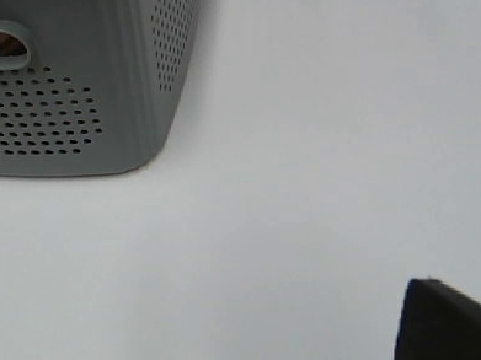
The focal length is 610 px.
1. Give a pixel on the grey perforated basket, and its distance along the optical axis in cm.
15,82, 38.8 centimetres
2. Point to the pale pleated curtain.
Not found
